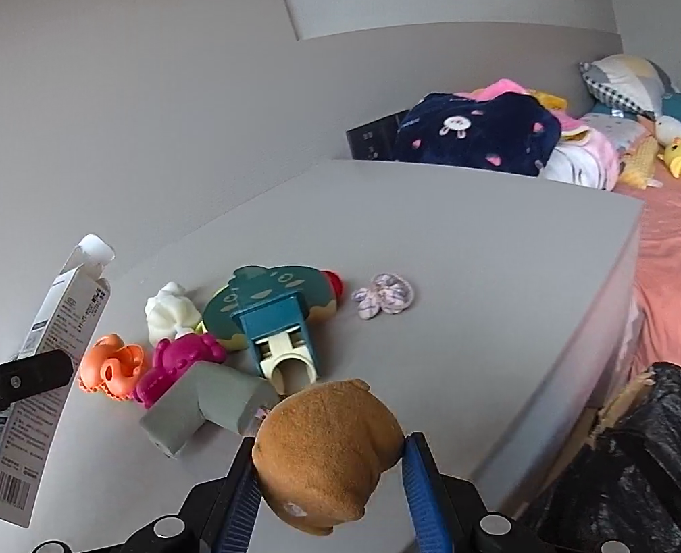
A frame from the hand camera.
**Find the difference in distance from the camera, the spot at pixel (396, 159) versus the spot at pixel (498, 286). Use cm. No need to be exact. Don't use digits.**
Forty-five centimetres.

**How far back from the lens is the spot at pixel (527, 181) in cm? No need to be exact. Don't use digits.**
Forty-three centimetres.

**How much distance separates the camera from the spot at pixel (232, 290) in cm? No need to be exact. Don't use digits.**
Twenty-one centimetres.

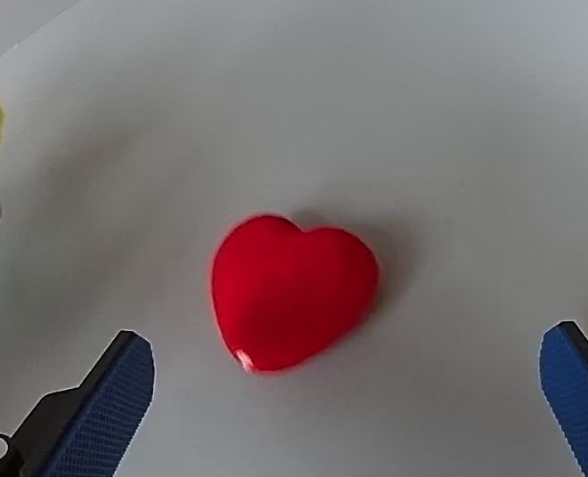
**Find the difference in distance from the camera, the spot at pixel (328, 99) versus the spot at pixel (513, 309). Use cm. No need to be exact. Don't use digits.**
Seven centimetres.

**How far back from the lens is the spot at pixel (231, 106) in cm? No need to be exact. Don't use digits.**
Twenty-three centimetres.

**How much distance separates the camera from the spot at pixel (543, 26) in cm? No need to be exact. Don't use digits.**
Twenty-one centimetres.

